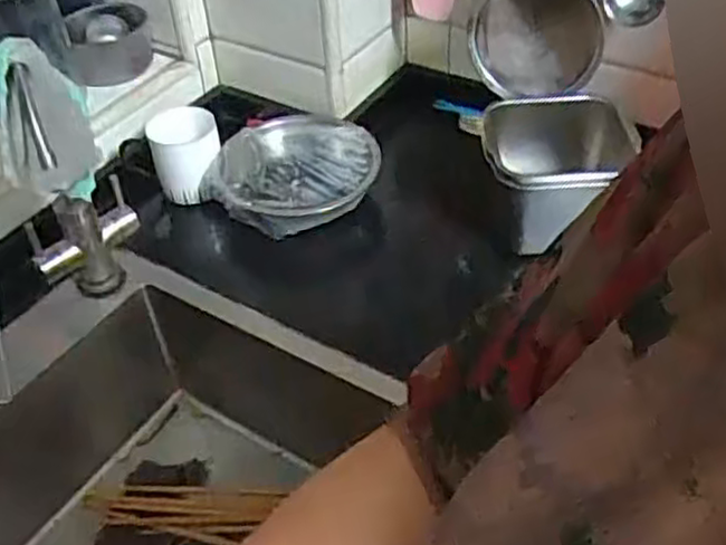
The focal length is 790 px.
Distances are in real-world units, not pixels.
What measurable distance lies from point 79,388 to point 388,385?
334mm

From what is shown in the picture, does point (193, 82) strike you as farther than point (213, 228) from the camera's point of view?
Yes

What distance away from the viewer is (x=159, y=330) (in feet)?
2.72

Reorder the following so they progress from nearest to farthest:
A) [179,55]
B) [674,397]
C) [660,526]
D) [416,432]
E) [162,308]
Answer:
[660,526] < [674,397] < [416,432] < [162,308] < [179,55]

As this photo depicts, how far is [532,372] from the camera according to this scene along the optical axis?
0.32 metres

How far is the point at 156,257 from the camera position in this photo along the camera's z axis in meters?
0.88

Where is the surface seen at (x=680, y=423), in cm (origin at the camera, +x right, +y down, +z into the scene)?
(9.5, 4.5, 23.9)

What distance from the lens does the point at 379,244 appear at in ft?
2.89

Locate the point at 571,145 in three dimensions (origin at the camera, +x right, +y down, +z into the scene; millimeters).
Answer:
(224, -137, 853)

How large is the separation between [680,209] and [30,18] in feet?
2.65

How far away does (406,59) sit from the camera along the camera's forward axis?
103.4cm

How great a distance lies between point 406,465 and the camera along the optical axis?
0.40 metres

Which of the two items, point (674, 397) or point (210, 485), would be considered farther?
point (210, 485)

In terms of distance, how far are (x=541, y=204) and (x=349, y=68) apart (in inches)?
12.48

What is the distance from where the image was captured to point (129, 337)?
0.83m

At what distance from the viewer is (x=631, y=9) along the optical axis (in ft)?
2.59

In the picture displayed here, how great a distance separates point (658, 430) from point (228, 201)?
2.126ft

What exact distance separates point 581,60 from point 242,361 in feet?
1.60

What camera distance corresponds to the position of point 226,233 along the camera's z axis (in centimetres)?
87.1

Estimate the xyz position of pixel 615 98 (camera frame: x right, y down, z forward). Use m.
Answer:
(0.270, -0.186, 0.847)

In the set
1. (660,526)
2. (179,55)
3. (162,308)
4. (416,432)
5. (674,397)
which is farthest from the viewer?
(179,55)

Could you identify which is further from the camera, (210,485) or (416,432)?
(210,485)

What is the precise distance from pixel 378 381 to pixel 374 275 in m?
0.20
